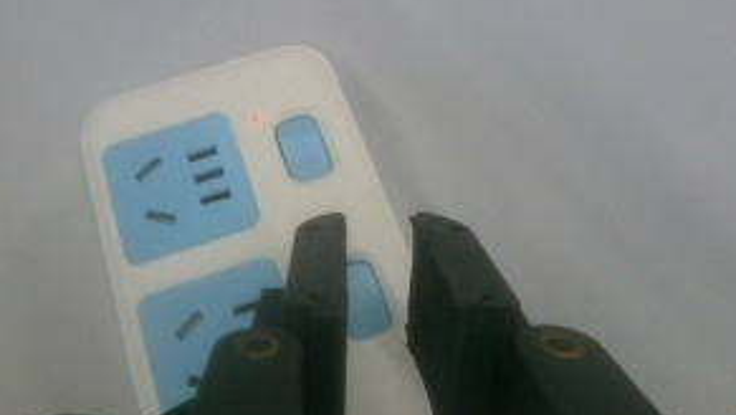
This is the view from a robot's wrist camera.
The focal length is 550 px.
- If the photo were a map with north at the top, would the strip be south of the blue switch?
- Yes
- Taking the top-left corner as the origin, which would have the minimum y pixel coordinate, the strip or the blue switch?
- The blue switch
